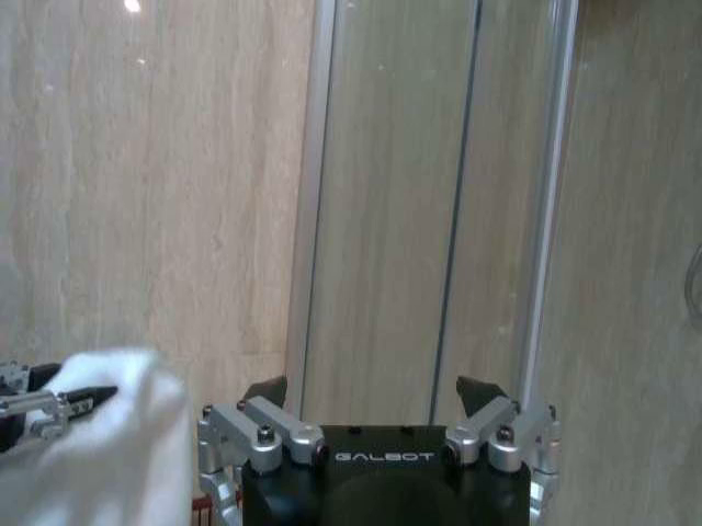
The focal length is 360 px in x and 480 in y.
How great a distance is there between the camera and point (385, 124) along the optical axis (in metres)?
0.517

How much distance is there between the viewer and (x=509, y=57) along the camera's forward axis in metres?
0.363

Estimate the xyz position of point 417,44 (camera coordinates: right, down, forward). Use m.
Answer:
(0.081, -0.218, 0.467)

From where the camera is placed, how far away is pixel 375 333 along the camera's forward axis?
50.5 centimetres

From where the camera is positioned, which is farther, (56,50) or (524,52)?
(56,50)

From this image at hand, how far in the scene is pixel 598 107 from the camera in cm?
103.0

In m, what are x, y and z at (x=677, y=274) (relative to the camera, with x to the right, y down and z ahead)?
(0.769, 0.014, 0.855)

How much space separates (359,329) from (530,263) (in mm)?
255

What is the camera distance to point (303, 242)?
0.691m

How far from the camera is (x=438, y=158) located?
423 millimetres

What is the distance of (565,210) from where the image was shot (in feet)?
3.557

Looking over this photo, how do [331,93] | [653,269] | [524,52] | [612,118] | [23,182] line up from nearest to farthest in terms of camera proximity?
1. [524,52]
2. [23,182]
3. [331,93]
4. [653,269]
5. [612,118]

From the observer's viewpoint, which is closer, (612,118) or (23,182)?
(23,182)

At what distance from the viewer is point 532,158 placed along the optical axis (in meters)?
0.350

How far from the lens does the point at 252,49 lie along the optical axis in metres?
0.635

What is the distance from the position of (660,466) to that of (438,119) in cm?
90.1

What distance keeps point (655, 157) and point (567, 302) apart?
1.150ft

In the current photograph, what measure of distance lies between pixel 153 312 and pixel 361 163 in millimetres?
400

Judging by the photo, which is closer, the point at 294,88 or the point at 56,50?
the point at 56,50

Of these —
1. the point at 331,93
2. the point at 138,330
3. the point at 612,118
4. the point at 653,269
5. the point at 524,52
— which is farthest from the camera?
the point at 612,118

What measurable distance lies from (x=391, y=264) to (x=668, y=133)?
869mm

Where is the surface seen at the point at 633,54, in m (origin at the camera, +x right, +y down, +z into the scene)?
(0.749, -0.430, 0.966)

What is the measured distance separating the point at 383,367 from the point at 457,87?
0.278 metres
